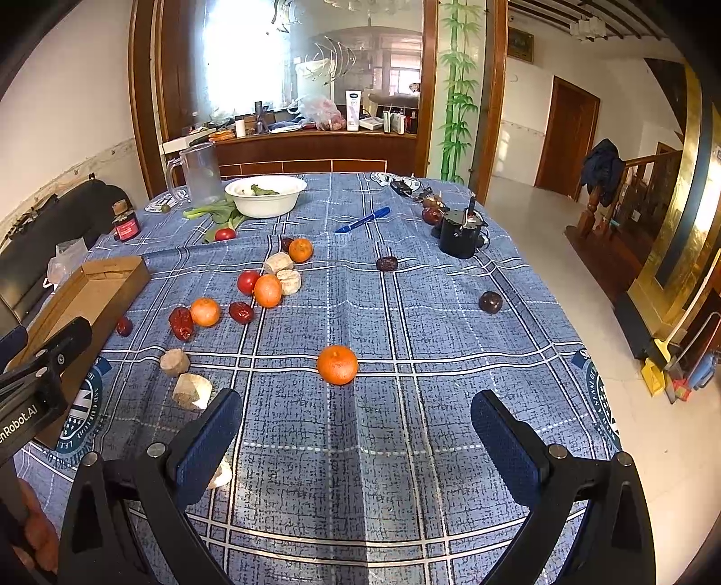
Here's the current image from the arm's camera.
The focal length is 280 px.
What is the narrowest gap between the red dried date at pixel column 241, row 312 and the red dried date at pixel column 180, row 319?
about 4.1 cm
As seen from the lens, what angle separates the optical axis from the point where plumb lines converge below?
about 51°
